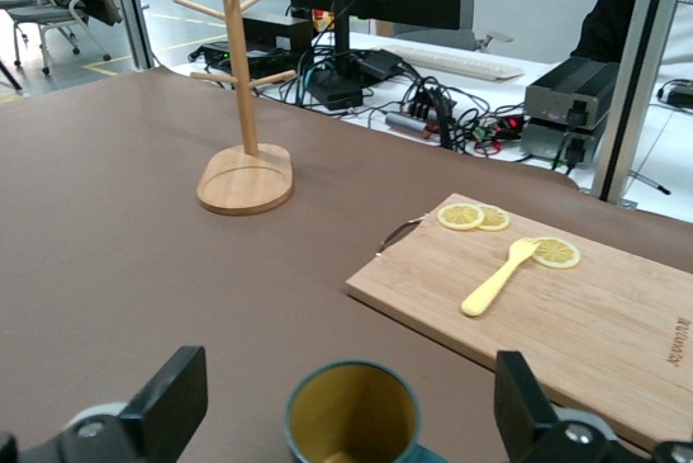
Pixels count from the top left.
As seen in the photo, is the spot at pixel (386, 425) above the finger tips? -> no
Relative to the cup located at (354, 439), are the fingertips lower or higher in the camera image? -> higher
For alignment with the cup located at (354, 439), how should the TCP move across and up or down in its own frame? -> 1.2 centimetres left; 14.1 centimetres down
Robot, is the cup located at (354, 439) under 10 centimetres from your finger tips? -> no
